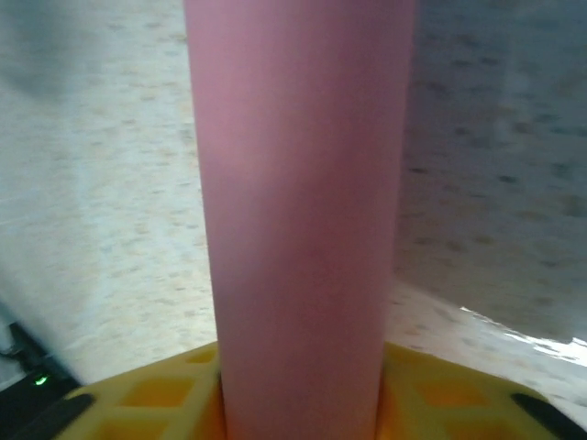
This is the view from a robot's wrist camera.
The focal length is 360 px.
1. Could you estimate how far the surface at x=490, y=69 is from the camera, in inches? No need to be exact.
about 3 in
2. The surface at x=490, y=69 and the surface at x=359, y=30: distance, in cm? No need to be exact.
about 5 cm
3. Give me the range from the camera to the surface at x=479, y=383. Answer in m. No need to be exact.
about 0.07 m
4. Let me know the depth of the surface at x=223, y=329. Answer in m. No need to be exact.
about 0.07 m
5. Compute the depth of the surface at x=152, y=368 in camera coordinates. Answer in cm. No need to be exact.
about 7 cm
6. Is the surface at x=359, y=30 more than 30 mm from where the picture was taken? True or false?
true
